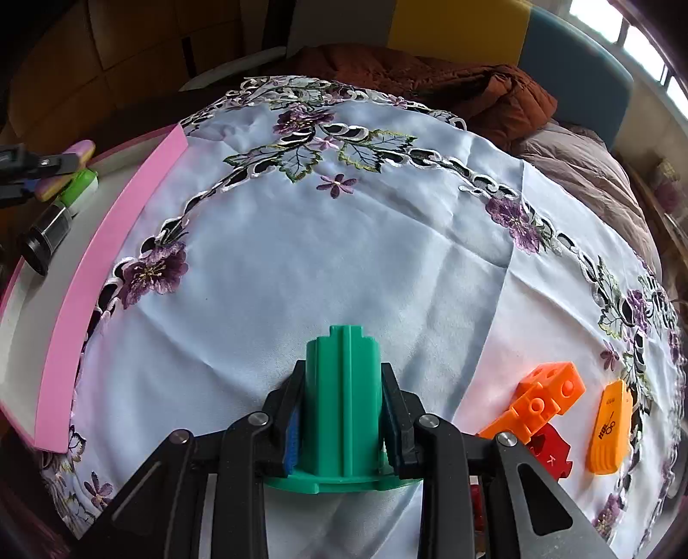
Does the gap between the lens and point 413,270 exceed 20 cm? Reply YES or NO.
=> NO
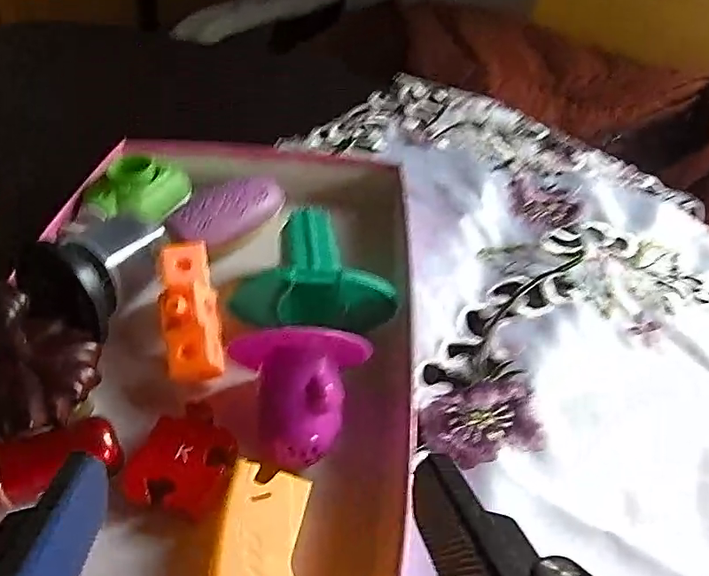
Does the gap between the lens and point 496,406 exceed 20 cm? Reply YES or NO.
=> YES
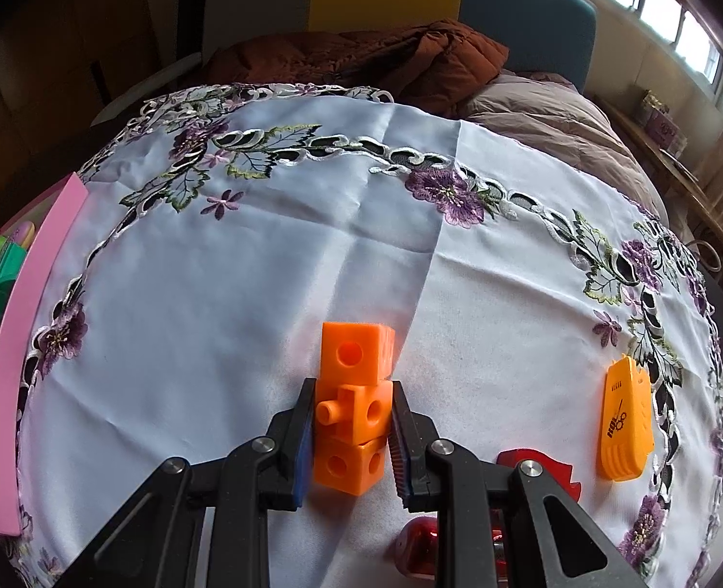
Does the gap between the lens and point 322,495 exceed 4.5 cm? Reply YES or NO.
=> YES
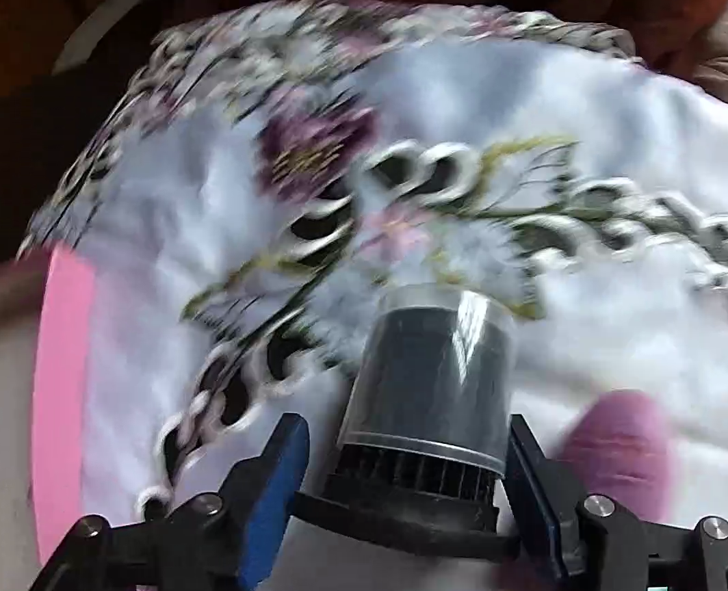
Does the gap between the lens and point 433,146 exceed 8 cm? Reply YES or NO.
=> YES
